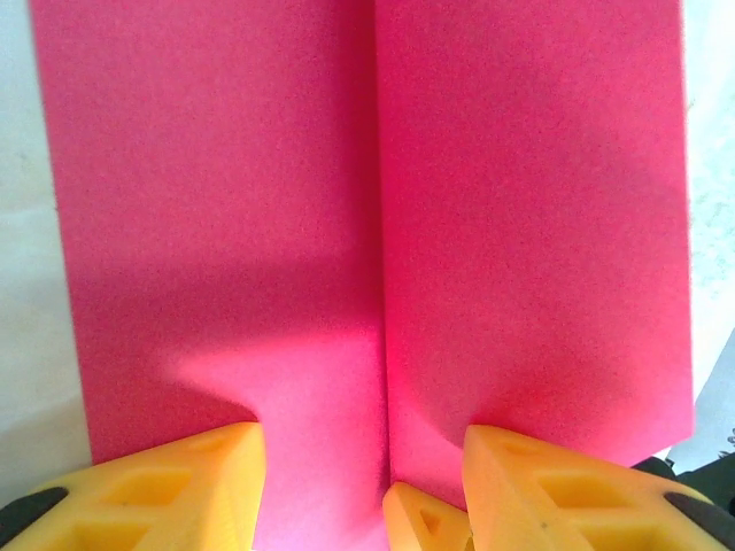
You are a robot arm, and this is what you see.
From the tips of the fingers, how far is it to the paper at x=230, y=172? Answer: 60 mm
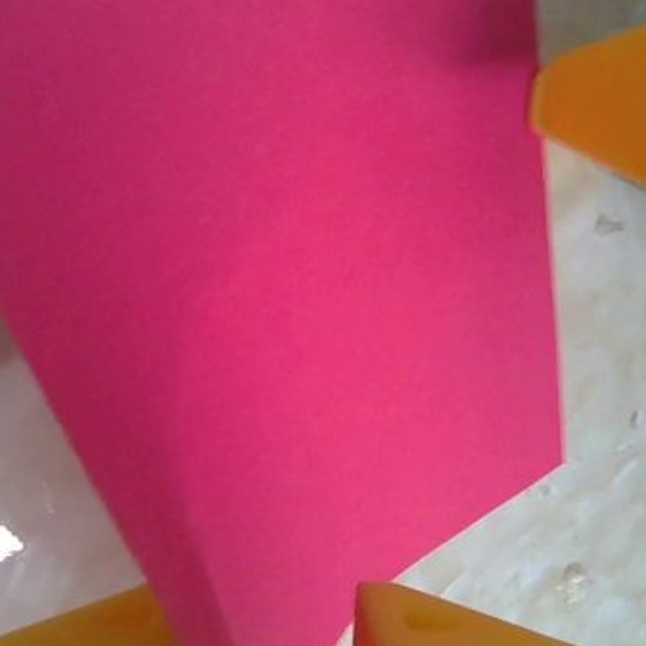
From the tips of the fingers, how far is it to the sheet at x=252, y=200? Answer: 79 mm
